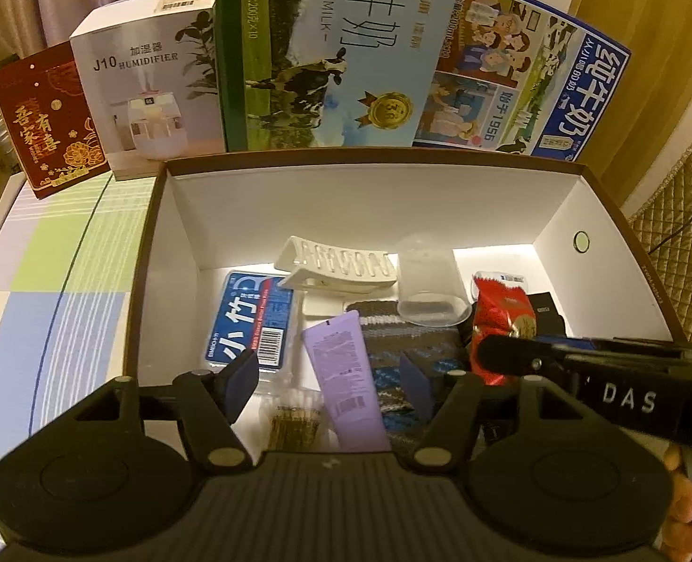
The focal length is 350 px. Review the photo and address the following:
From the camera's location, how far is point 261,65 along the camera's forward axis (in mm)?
253

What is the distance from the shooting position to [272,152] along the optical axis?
19.6 centimetres

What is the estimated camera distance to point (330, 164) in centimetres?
21.0

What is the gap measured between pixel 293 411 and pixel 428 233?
0.18m

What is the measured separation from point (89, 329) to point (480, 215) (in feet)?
1.13

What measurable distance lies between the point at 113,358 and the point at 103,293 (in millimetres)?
63

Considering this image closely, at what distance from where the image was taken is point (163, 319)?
6.63 inches

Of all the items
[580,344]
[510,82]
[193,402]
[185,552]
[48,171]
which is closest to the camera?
[185,552]

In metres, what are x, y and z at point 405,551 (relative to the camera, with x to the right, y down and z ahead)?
(0.009, 0.039, 0.039)

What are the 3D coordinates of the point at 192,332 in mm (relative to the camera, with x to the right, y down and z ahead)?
(-106, 36, 225)

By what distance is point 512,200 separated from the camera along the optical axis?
271mm

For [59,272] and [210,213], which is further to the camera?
[59,272]

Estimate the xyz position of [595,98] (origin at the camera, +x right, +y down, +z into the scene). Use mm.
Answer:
(335, -237, 332)

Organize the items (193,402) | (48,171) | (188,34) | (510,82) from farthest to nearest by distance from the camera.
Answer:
1. (510,82)
2. (48,171)
3. (188,34)
4. (193,402)

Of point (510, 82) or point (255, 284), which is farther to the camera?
point (510, 82)

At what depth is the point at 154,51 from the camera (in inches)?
8.37

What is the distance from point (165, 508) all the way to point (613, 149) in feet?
2.81

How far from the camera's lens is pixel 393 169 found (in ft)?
0.73

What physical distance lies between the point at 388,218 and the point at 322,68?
0.15 meters

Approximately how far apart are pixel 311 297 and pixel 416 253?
0.333ft

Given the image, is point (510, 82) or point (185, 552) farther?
point (510, 82)

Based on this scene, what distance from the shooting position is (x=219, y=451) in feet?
0.20

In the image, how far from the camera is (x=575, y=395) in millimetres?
100
